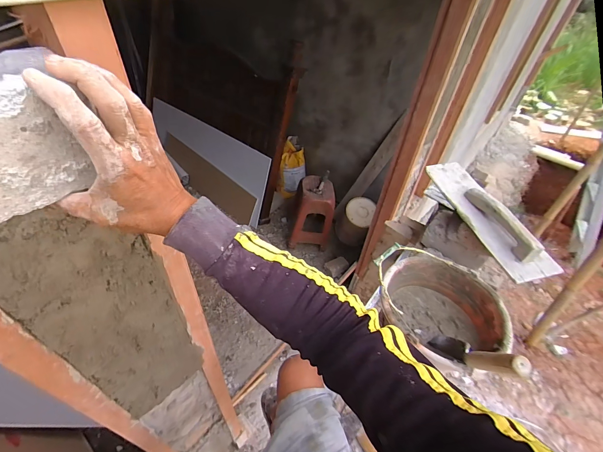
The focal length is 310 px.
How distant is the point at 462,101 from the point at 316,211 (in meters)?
1.16

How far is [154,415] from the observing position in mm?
736

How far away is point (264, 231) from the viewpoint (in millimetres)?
2745

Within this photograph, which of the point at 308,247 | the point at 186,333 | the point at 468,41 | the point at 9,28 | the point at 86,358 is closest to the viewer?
the point at 9,28

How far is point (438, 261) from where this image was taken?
0.78m

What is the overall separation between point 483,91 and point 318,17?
3.912 ft

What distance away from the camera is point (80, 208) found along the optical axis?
0.991 feet

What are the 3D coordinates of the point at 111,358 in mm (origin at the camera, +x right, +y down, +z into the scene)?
(-322, 224, 516)

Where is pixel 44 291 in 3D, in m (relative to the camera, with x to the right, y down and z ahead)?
(-0.308, 0.078, 0.364)

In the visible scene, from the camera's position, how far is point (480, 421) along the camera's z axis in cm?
22.6

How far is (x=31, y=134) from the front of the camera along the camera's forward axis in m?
0.25

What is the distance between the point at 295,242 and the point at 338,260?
387mm

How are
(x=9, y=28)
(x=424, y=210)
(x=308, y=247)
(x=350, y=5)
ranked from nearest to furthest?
(x=9, y=28) < (x=350, y=5) < (x=424, y=210) < (x=308, y=247)

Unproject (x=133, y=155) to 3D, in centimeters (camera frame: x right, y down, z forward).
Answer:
(-15.7, -6.6, 28.5)

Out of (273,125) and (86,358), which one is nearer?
(86,358)

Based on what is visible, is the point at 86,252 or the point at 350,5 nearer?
the point at 86,252

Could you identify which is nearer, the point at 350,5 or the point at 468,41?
the point at 468,41

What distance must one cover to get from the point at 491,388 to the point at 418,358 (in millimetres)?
2028

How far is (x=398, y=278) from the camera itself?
2.632 feet

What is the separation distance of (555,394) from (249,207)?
255.2cm

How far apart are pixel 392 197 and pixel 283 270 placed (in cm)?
139.1

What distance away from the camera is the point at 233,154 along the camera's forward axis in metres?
2.83

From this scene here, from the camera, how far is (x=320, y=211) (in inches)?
92.16
